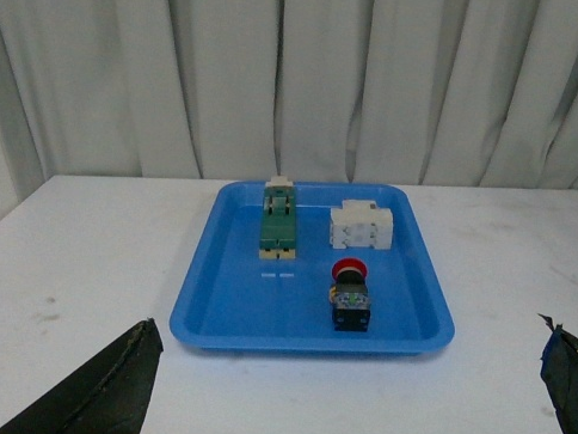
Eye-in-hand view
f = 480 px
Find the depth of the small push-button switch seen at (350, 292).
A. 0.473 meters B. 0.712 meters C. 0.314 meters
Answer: A
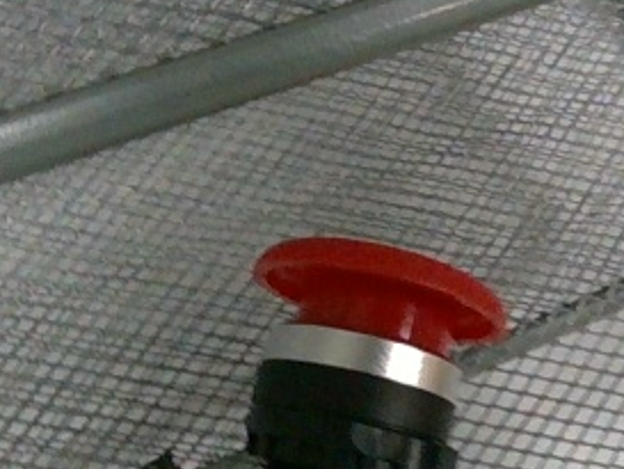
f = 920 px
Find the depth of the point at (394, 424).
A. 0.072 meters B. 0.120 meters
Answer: B
